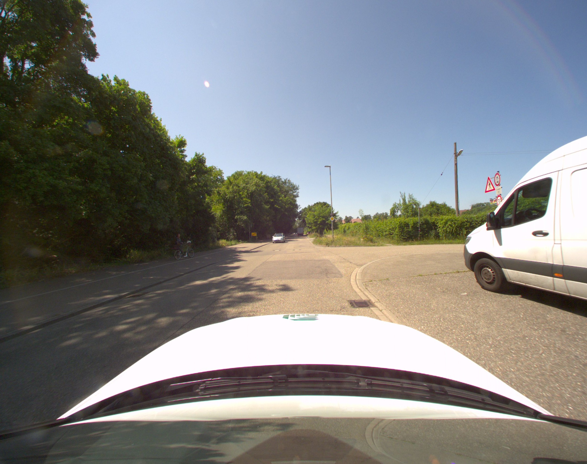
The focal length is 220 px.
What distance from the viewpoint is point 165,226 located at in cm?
1584

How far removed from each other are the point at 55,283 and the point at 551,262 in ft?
44.4

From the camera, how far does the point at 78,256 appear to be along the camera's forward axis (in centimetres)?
1243

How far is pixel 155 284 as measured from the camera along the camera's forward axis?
25.9 feet

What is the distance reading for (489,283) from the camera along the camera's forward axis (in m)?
4.60

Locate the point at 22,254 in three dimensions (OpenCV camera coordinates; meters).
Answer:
(-11.36, 0.98, 9.06)

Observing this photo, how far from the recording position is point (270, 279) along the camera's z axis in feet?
23.4

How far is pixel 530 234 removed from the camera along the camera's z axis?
3.68m

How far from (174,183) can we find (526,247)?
17879 mm

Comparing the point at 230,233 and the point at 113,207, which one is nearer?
the point at 113,207

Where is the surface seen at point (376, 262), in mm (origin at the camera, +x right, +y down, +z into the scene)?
(3245, 1305, 9081)

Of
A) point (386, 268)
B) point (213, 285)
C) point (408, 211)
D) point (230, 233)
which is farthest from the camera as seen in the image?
point (230, 233)

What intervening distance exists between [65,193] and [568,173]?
1350 cm

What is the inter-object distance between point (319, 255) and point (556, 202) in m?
10.5

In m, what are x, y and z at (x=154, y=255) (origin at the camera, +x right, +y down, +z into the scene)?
(-9.32, 1.58, 14.29)

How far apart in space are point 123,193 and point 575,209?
49.9 ft

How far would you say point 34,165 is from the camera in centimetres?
750

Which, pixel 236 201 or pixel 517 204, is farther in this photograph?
pixel 236 201

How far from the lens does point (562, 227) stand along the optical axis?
10.6ft

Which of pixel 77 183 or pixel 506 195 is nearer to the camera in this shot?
pixel 506 195

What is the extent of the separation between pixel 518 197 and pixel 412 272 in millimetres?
3445

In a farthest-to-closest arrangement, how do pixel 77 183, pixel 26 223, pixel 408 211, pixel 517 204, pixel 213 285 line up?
1. pixel 408 211
2. pixel 26 223
3. pixel 77 183
4. pixel 213 285
5. pixel 517 204

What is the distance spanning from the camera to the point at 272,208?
186 feet
